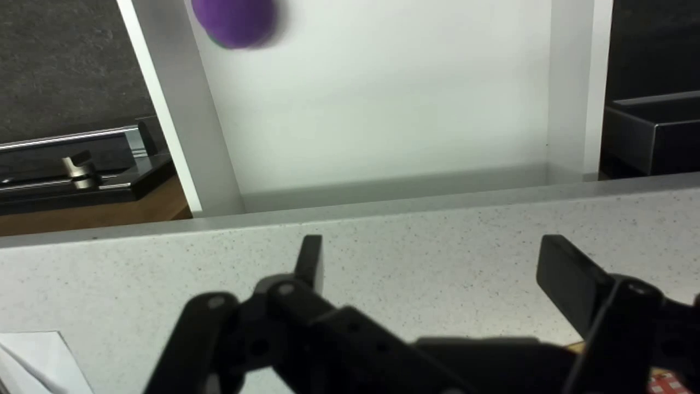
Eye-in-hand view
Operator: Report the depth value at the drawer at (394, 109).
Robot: Roughly 44.0 centimetres
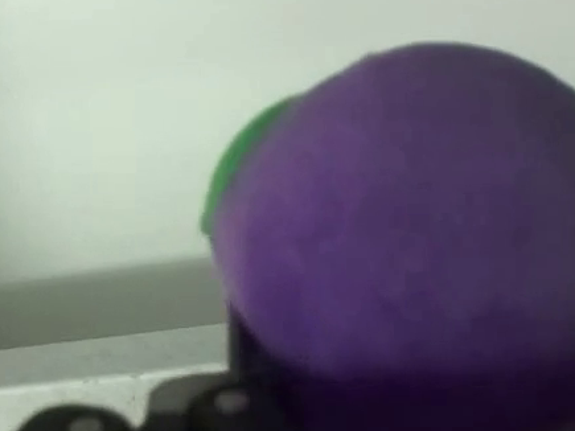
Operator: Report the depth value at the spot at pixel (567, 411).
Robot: Roughly 13.5 centimetres
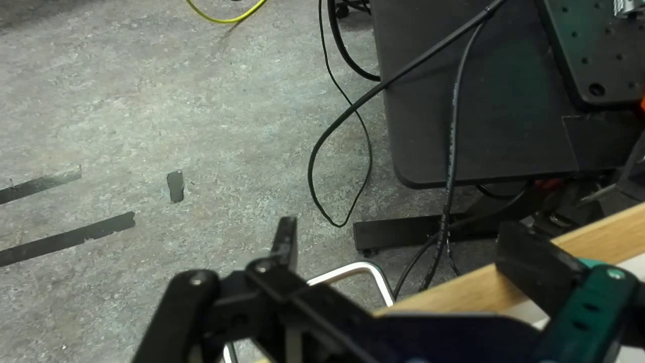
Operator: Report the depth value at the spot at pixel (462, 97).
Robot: Roughly 29.0 centimetres
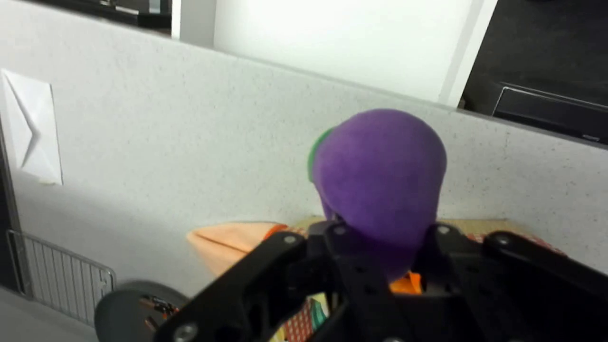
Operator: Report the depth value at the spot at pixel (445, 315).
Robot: Roughly 8.9 centimetres
